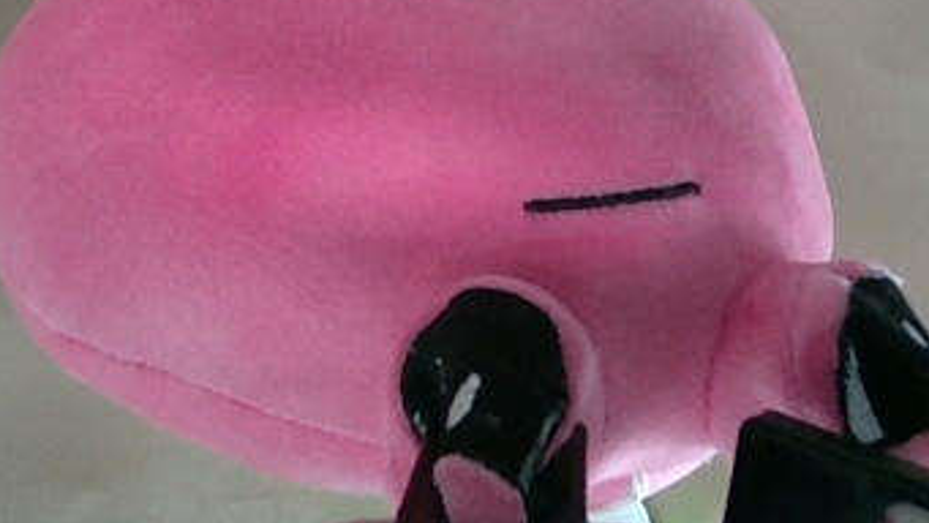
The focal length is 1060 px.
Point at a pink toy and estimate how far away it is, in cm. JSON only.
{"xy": [363, 164], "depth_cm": 17.0}
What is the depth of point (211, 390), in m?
0.171
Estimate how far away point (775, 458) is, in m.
0.147
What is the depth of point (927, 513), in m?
0.131
